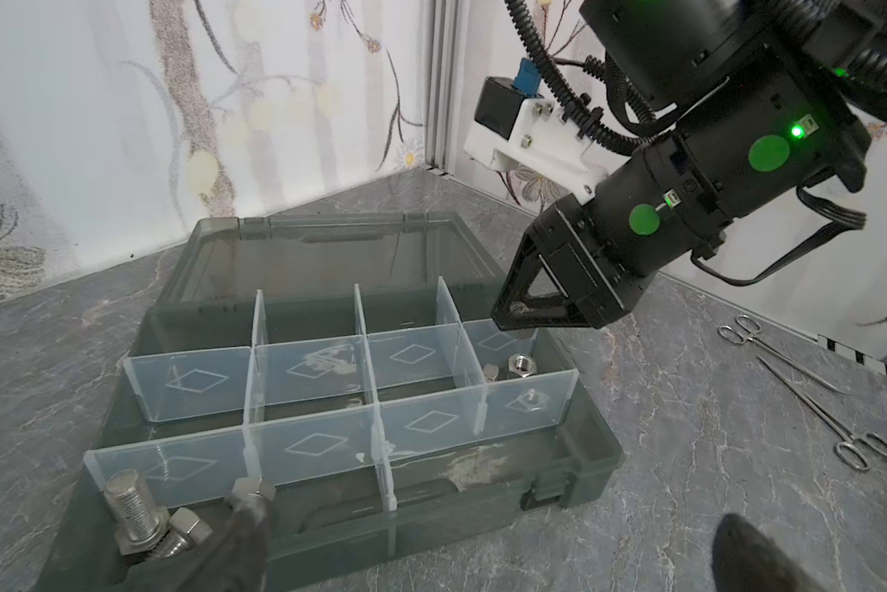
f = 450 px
[INFO] the shiny silver hex-head bolt located at (143, 519) range from camera (centimetres): 22
[INFO] the shiny silver hex-head bolt located at (143, 519) offset left or right (centimetres; use signs: + is right): -17
